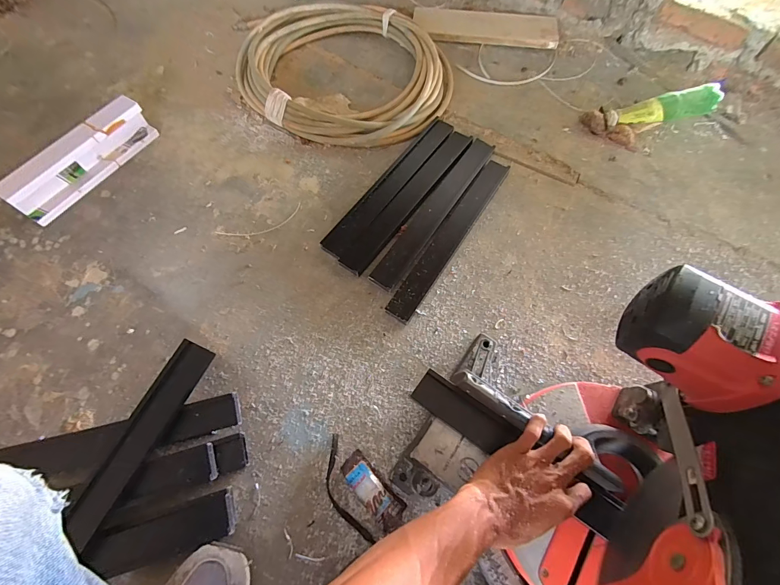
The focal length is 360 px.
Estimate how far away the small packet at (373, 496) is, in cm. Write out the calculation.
Opposite edges: (348, 456), (401, 526)
Actual size ≈ 11.9 cm
Apparent size = √((401 − 348)² + (526 − 456)²) = 88 px
Depth = focal length × actual size / apparent size = 360 × 11.9 / 88 = 48.7 cm
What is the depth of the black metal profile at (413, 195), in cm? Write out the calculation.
Opposite edges: (460, 133), (347, 268)
Actual size ≈ 34.0 cm
Apparent size = √((460 − 347)² + (268 − 133)²) = 176 px
Depth = focal length × actual size / apparent size = 360 × 34.0 / 176 = 69.5 cm
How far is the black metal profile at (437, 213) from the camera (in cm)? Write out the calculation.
Opposite edges: (483, 142), (380, 285)
Actual size ≈ 33.4 cm
Apparent size = √((483 − 380)² + (285 − 142)²) = 176 px
Depth = focal length × actual size / apparent size = 360 × 33.4 / 176 = 68.3 cm
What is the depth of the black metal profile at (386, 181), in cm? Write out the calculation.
Opposite edges: (446, 123), (327, 251)
Actual size ≈ 34.6 cm
Apparent size = √((446 − 327)² + (251 − 123)²) = 175 px
Depth = focal length × actual size / apparent size = 360 × 34.6 / 175 = 71.2 cm
